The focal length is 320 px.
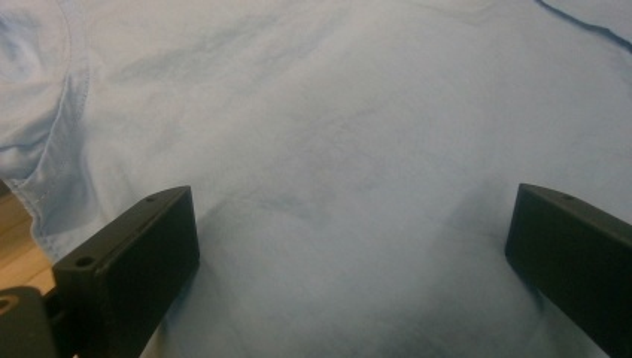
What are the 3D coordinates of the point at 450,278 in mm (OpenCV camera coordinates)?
(40, 29, 95)

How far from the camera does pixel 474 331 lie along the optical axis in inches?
3.53

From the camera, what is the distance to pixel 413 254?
0.098 metres

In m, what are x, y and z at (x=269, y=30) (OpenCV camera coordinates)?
(-0.021, -0.064, 0.140)

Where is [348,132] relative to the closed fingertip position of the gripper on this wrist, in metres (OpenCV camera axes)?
(0.002, -0.024, 0.003)

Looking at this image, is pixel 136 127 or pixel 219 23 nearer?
pixel 136 127

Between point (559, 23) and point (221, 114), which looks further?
point (559, 23)

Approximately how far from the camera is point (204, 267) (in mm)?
87

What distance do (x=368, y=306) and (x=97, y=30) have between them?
15.8cm

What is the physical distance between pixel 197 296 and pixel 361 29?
0.122 meters

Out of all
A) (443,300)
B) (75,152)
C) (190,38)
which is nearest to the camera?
(443,300)

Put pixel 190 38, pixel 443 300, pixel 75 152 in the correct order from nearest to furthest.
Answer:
pixel 443 300 → pixel 75 152 → pixel 190 38

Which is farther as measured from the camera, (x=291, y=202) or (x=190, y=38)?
(x=190, y=38)

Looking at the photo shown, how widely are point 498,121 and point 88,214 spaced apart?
0.144 meters

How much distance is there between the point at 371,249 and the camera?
0.099 metres

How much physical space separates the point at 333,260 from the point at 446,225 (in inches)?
1.48

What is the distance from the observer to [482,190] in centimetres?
10.7

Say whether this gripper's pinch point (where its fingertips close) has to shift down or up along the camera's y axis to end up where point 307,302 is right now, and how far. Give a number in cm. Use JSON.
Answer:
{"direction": "down", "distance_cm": 2.8}

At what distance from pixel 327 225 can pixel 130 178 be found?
0.068 m

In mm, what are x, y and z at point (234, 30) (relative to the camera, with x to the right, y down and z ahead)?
(-36, -65, 140)

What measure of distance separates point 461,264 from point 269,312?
0.192 ft

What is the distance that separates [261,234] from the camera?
0.102 metres

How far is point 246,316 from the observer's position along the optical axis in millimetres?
91

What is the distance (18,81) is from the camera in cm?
12.8

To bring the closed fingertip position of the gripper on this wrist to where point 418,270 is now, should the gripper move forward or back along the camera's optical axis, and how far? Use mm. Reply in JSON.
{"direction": "back", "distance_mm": 17}

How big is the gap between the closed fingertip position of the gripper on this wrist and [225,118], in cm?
5.3

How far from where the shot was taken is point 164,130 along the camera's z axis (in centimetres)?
11.7
